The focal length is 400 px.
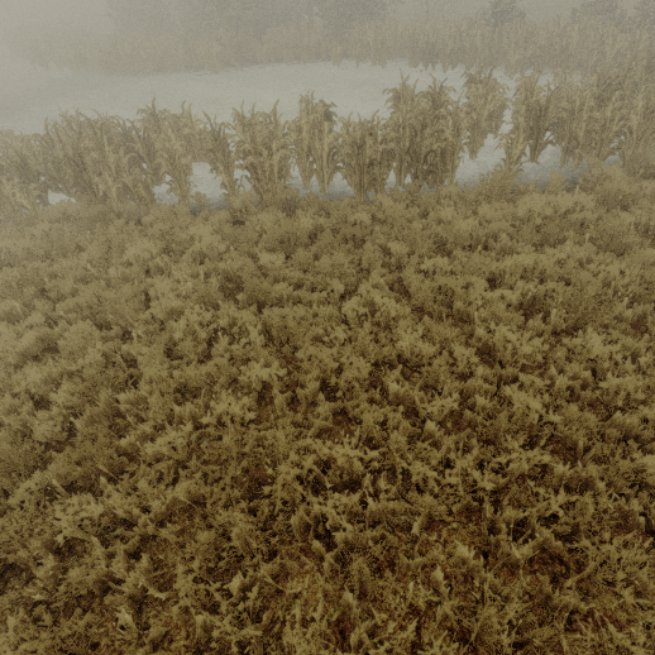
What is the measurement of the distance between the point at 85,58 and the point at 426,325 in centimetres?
3156

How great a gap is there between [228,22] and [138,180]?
776 inches

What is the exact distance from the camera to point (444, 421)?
205 inches

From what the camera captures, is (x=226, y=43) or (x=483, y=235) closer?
(x=483, y=235)

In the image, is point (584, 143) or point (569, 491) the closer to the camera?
point (569, 491)

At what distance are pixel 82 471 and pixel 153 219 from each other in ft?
19.5

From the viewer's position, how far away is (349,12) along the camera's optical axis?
76.7 ft

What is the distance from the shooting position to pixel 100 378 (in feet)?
18.6

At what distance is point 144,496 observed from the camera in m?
4.59

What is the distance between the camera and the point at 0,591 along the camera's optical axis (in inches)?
171

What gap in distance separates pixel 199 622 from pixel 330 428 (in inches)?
93.6

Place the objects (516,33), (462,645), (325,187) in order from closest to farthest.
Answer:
(462,645), (325,187), (516,33)

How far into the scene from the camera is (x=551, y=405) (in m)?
4.80

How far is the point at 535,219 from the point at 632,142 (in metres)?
3.57

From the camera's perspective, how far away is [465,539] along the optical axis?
13.8 ft

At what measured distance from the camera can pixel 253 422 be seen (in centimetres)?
550

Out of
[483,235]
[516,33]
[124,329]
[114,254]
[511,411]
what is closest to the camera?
[511,411]

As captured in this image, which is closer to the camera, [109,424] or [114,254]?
[109,424]

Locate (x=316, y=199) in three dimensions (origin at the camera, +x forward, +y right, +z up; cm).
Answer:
(908, -23, 293)

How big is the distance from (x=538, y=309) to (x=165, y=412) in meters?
5.89

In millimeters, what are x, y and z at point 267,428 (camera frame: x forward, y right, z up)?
(5419, -781, -1311)

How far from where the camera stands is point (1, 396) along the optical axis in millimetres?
5932

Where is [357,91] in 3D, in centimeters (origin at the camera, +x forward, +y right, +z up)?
(1804, 138, 1083)
